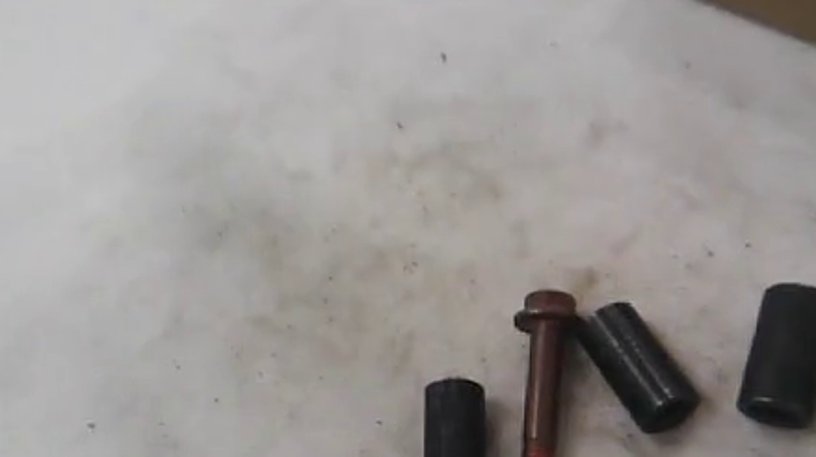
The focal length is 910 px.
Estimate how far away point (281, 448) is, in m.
0.30
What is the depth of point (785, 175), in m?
0.27
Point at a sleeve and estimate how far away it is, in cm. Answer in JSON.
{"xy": [454, 441], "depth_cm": 25.8}
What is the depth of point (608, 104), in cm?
30.6
